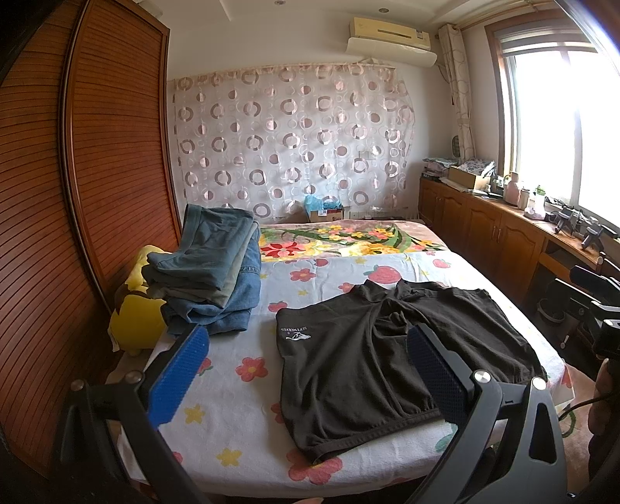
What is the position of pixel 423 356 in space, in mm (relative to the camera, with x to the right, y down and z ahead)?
(49, 41, 86)

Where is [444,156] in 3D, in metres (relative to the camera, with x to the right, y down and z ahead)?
(1.415, -1.058, 2.011)

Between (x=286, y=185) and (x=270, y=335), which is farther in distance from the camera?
(x=286, y=185)

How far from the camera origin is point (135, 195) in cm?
81.0

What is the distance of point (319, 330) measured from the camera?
1.149ft

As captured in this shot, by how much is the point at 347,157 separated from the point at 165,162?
1533 millimetres

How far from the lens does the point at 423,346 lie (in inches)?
3.42

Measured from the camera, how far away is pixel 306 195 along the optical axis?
214.8cm

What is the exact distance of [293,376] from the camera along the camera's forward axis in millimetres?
262

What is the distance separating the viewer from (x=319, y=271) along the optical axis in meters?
0.520

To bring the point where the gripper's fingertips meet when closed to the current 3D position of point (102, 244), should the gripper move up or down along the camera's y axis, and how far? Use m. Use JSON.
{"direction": "up", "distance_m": 0.083}

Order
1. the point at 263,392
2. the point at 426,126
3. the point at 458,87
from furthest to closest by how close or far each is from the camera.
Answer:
the point at 426,126
the point at 458,87
the point at 263,392

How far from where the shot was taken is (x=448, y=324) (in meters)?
0.317

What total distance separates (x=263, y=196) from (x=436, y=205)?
1.602 meters

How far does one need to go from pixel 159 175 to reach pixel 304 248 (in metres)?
0.882

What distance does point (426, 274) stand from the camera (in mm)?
483

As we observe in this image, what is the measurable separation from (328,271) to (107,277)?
0.756 meters

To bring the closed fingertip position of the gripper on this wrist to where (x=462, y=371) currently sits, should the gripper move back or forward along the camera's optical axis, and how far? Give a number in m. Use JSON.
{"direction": "back", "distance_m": 0.067}

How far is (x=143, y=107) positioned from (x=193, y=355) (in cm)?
123.1

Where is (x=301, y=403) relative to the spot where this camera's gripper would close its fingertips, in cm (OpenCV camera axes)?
(-0.7, 12.9, 10.4)

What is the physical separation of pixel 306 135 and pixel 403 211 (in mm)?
1197

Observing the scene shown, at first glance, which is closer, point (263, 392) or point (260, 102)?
point (263, 392)

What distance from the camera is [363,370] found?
275 millimetres

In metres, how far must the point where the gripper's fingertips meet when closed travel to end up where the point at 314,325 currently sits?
0.243

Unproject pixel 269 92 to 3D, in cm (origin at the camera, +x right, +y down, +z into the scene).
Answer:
(-32.9, -142.8, 167.6)

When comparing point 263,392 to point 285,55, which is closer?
point 263,392

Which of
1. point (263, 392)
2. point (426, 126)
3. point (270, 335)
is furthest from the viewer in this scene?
point (426, 126)
